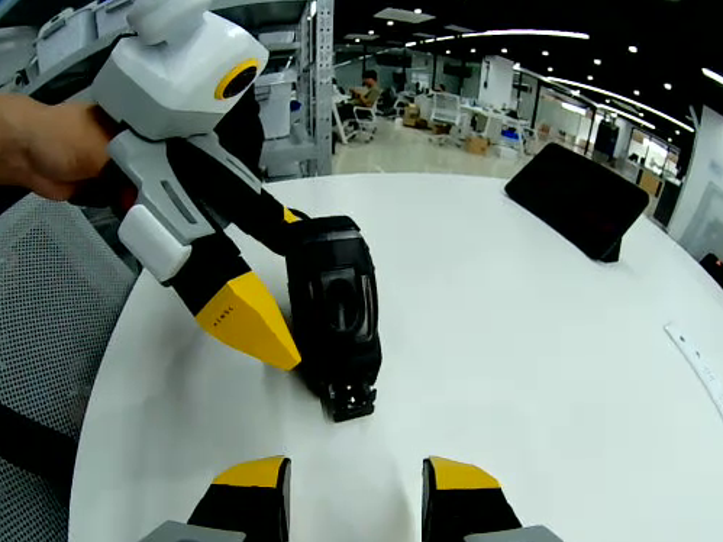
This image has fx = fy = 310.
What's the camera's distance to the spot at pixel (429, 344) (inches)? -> 8.2 inches
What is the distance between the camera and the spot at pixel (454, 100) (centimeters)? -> 334.2 centimeters
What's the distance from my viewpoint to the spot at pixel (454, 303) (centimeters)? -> 24.7 centimeters
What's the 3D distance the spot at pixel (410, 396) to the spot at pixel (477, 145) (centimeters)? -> 399.8 centimeters
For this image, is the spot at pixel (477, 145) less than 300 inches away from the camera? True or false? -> True
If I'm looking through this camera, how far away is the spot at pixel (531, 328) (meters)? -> 0.226 meters
